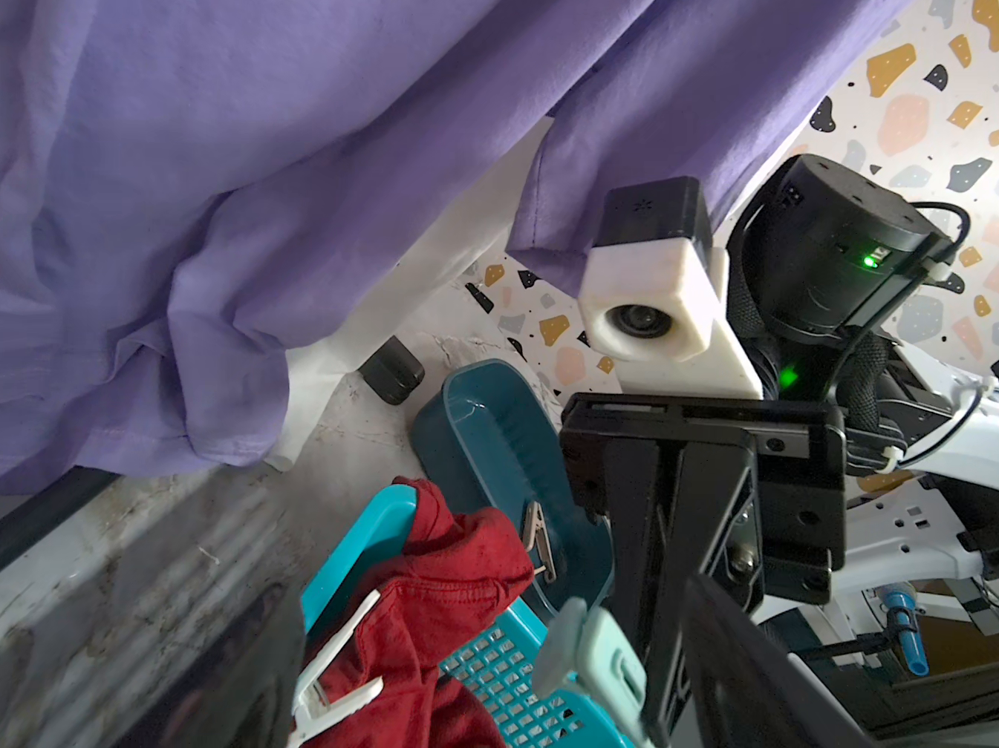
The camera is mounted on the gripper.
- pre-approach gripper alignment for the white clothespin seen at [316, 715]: Left: 7.9 cm, down: 16.1 cm
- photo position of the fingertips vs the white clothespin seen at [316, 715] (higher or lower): Higher
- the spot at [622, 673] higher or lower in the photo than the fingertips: Lower
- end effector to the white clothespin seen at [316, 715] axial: 6.3 cm
